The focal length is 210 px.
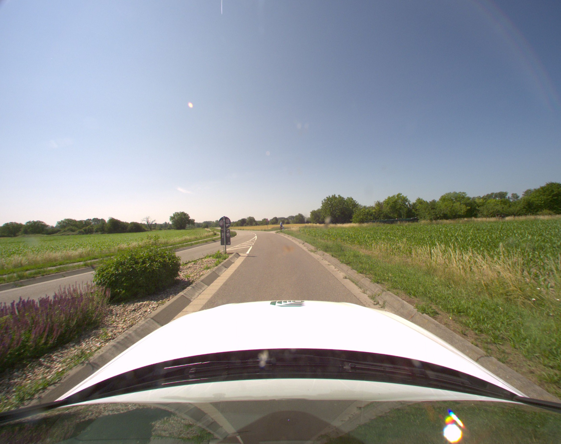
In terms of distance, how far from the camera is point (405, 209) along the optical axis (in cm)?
6273

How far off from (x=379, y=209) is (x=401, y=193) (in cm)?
912

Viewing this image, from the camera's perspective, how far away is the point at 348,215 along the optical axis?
224ft

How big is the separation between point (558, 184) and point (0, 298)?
91.0 meters

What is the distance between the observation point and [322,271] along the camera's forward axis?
21.5ft

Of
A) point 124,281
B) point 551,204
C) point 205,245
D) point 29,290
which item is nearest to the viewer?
point 124,281

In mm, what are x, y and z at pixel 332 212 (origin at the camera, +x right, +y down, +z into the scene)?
(15832, -2605, 69206)

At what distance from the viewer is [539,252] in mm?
8010

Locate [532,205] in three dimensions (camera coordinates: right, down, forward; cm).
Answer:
(6544, -392, 5542)

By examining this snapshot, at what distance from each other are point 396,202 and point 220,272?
237ft

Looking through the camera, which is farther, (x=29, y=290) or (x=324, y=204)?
(x=324, y=204)

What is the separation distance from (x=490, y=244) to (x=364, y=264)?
8023 mm

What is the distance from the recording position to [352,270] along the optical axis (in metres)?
5.95

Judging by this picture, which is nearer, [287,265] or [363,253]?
[287,265]

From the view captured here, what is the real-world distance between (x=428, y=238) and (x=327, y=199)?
57.1m

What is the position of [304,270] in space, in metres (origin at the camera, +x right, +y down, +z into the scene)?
(0.64, 1.55, 6.60)

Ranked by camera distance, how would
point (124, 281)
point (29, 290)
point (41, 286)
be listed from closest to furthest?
point (124, 281)
point (29, 290)
point (41, 286)

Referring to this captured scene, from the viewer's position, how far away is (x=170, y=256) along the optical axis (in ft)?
16.5

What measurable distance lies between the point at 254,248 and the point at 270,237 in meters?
9.46

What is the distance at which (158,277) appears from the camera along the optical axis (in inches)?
179

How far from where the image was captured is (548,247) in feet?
27.6

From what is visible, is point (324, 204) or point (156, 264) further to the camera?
point (324, 204)

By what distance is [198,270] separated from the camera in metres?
6.76
